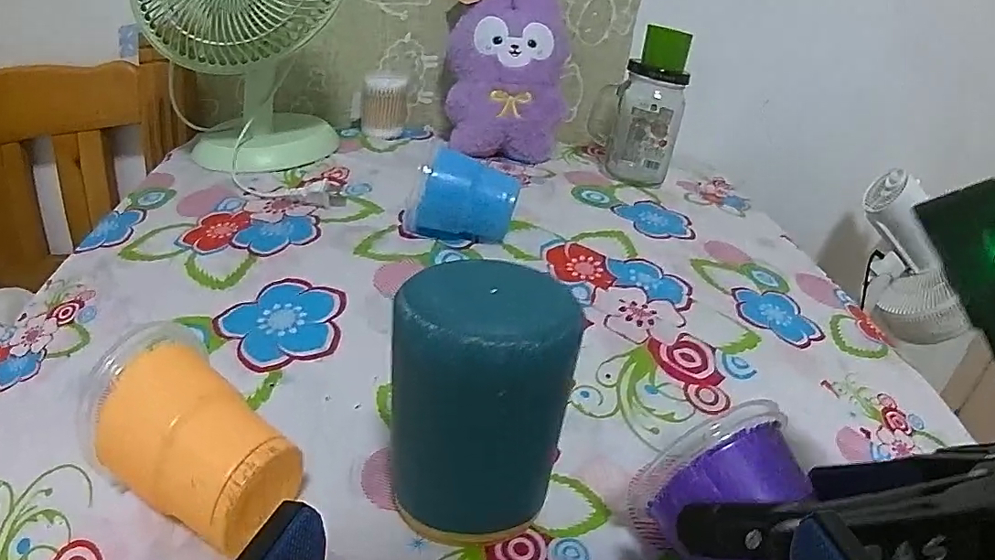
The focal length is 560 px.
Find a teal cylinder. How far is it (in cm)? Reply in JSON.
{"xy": [485, 336], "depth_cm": 16.5}
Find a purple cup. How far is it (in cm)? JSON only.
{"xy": [733, 456], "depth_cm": 19.6}
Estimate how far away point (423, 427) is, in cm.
18.4
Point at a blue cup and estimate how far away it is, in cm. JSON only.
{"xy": [459, 199], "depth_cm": 40.7}
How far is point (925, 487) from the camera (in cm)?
13.7
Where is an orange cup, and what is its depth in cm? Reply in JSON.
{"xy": [165, 423], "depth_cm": 16.6}
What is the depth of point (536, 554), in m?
0.225
